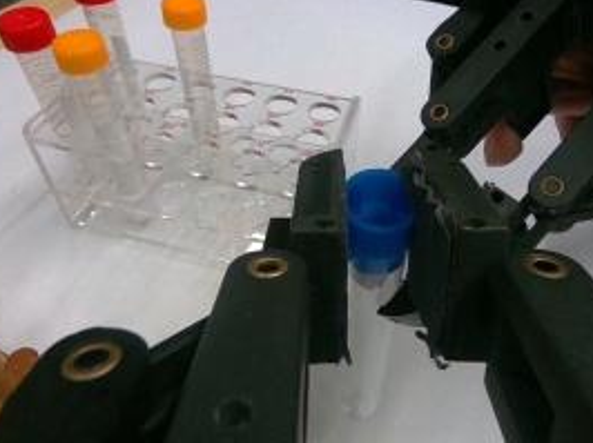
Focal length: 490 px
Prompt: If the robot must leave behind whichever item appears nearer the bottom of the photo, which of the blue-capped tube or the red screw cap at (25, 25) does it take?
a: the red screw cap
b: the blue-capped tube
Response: a

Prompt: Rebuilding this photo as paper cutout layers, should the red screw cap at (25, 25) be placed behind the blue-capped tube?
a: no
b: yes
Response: b

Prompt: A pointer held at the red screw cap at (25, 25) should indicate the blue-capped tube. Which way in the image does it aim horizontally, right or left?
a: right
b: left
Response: a

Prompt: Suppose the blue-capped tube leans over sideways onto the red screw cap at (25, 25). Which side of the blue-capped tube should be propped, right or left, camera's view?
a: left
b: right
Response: a

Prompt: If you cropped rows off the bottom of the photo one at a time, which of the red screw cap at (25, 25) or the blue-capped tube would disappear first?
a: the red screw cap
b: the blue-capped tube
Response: b

